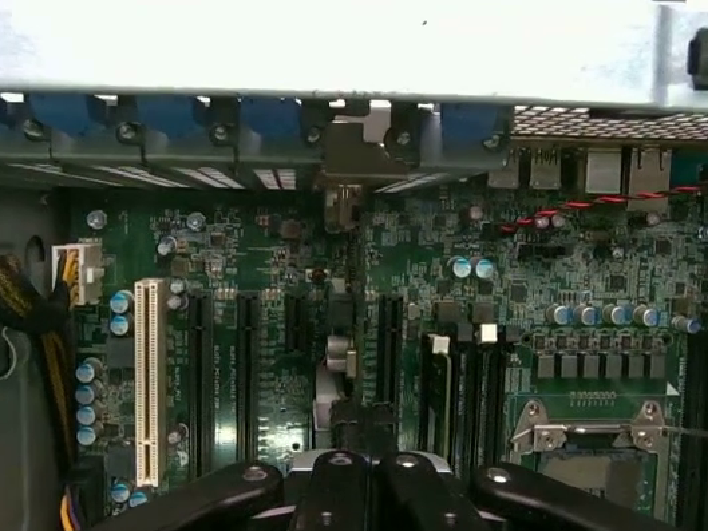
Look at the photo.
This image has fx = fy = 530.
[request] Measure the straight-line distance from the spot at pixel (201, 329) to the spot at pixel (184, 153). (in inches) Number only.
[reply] 4.8
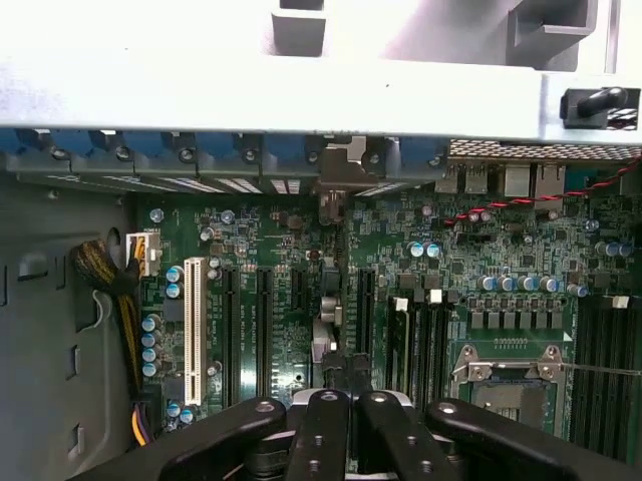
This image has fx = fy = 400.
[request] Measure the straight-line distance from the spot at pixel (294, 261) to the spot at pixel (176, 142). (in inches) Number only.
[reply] 4.9
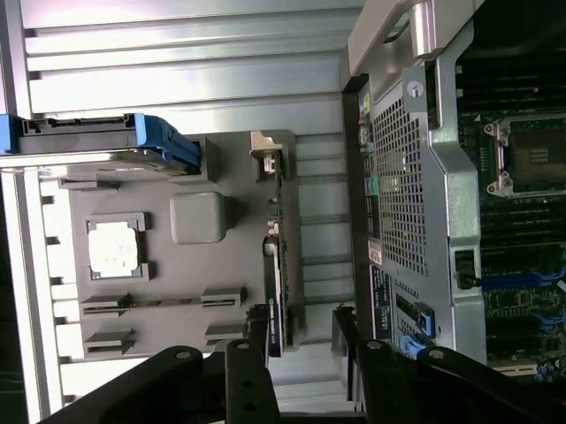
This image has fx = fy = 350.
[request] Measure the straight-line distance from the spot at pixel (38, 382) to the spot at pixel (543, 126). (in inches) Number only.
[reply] 21.6
